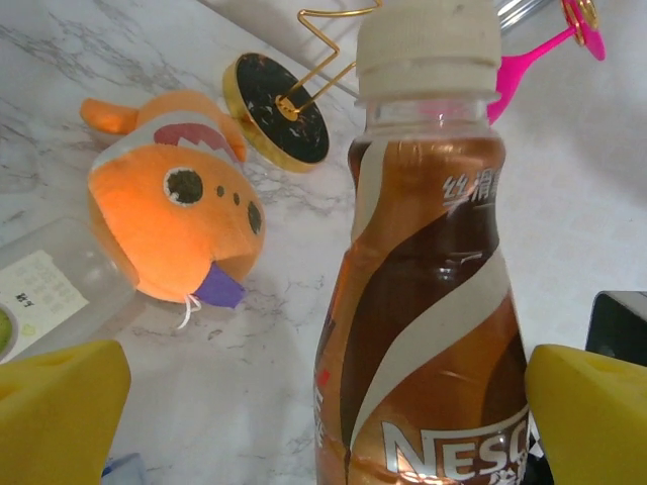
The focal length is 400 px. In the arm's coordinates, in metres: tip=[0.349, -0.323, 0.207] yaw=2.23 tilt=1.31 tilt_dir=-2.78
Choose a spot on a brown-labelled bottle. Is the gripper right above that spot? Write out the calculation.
Brown-labelled bottle: at (425, 333)
Where the gripper would land: (326, 364)
Gap right in the picture ≈ 0.006 m
Gap up in the picture ≈ 0.003 m
Picture right, in the arm's axes = (cos(yaw), sin(yaw)) = (cos(2.23), sin(2.23)) = (-0.612, 0.790)
Picture up, in the arm's axes = (-sin(yaw), cos(yaw)) = (-0.790, -0.612)
Move = gap right × picture right + gap up × picture up = 0.006 × (-0.612, 0.790) + 0.003 × (-0.790, -0.612) = (-0.006, 0.003) m
Target = tip + move = (0.349, -0.323) + (-0.006, 0.003) = (0.343, -0.320) m
Length of the move = √((-0.006)² + 0.003²) = 0.007 m
Lined up (within 0.02 m)? 0.007 < 0.02, so yes
